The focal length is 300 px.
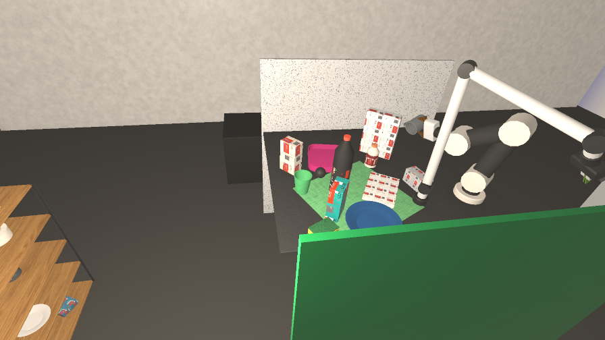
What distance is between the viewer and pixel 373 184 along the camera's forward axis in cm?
149.0

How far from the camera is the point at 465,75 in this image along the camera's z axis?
41.12 inches

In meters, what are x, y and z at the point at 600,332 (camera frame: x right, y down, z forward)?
(1.734, 0.945, 1.719)

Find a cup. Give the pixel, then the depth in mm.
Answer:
[300, 185], 1370 mm

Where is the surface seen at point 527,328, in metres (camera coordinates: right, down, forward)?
(0.858, 0.603, 1.126)

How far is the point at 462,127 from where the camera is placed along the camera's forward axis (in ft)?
4.455

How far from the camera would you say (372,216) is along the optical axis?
4.343ft

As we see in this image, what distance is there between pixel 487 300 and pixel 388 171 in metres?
0.824

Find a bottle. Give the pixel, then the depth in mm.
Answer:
[372, 156], 1582 mm

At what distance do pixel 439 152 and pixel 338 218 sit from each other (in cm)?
50.6

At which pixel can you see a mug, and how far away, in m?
[416,123], 1.500 m

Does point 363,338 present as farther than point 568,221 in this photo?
Yes

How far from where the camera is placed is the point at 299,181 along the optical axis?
135.8 centimetres

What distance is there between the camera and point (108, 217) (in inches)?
85.66

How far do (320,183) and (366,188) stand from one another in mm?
232

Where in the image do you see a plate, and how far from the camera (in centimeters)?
(371, 215), 133.0 centimeters

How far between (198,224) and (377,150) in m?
1.407

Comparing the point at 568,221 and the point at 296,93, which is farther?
the point at 296,93

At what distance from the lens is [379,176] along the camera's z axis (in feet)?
5.074

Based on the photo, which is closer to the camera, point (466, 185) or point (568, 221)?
point (568, 221)

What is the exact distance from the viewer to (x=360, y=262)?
0.653 metres
